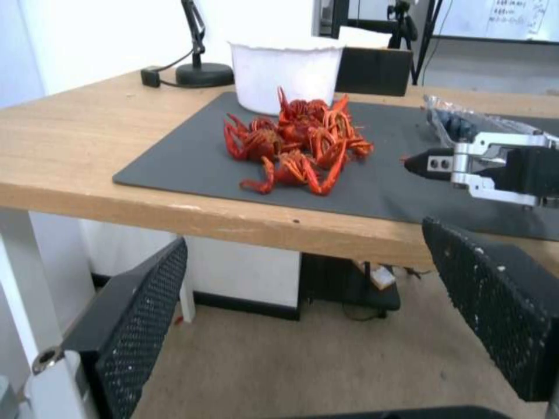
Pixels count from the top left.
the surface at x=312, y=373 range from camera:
1.037 m
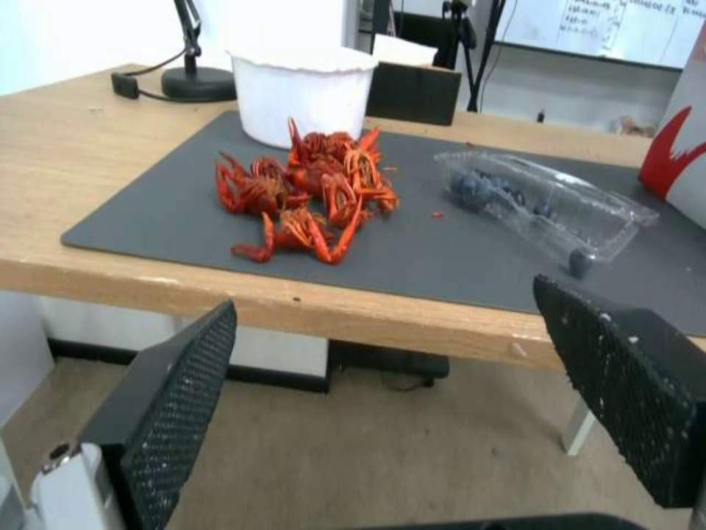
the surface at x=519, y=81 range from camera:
2.662 m
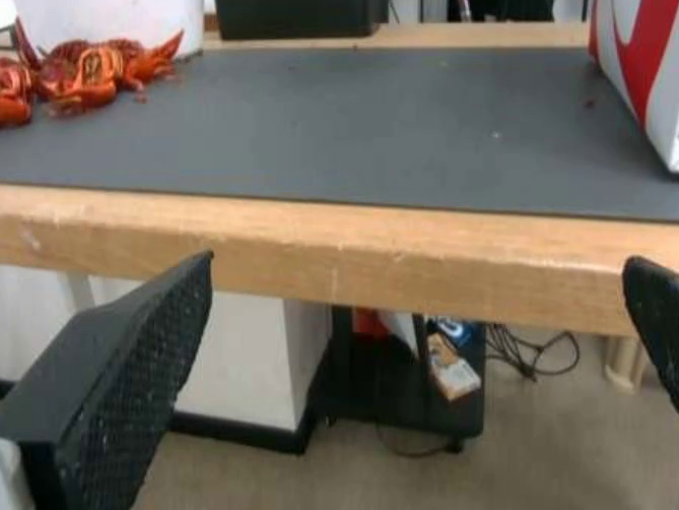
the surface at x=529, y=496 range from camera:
1.058 m
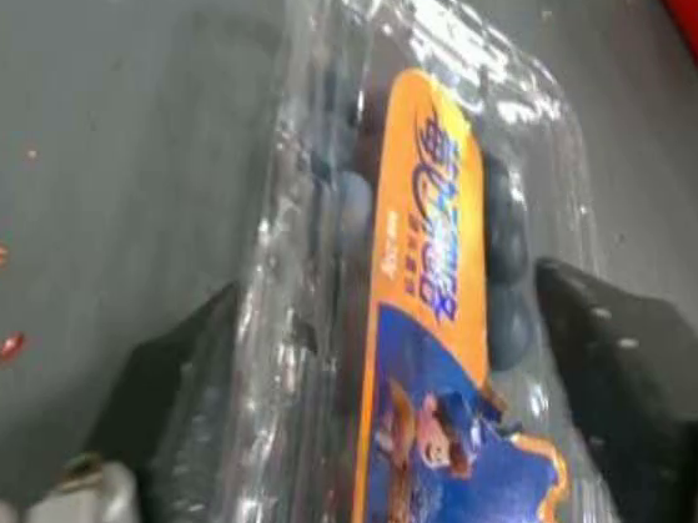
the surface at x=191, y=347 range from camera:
0.096 m
